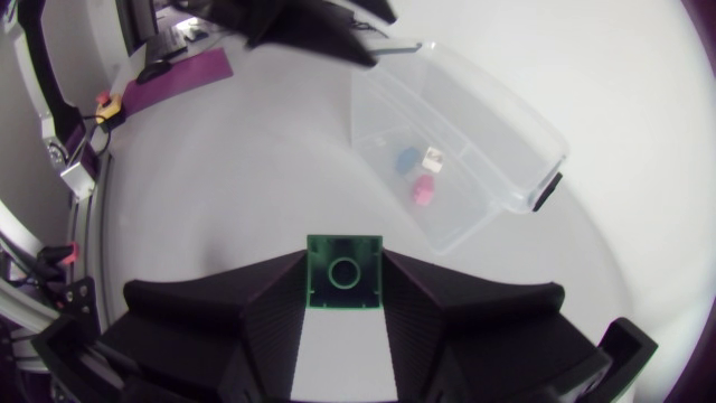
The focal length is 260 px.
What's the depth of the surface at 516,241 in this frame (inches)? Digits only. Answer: 13.5
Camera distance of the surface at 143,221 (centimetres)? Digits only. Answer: 29.5
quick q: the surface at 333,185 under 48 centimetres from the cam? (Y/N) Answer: Y.
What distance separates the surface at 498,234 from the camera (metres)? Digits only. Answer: 0.349
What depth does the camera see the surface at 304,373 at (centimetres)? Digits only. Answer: 21.7
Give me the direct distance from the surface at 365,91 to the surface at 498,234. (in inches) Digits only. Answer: 11.6
